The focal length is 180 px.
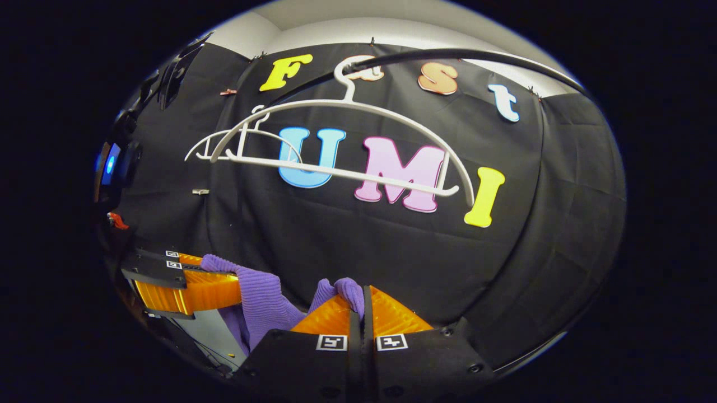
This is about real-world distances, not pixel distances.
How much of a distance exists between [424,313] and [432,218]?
616 mm

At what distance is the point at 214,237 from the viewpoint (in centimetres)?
87.2

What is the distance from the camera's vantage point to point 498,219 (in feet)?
2.117

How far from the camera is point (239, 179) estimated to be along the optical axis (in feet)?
2.534

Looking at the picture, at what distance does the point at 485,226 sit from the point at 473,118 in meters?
0.553

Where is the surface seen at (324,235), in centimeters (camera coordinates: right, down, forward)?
(-15.2, 14.4, 75.9)

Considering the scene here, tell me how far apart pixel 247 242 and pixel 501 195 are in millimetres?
1314

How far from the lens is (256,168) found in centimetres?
75.0

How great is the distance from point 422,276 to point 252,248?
89.5cm

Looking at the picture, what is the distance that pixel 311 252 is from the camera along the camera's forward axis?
78.5 centimetres

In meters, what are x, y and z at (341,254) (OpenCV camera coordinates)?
(-0.078, 0.245, 0.763)

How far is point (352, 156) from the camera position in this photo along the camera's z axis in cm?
68.5

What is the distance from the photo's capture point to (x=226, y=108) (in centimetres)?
66.3

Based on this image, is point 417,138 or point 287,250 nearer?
point 417,138

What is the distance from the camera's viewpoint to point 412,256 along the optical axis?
720 millimetres
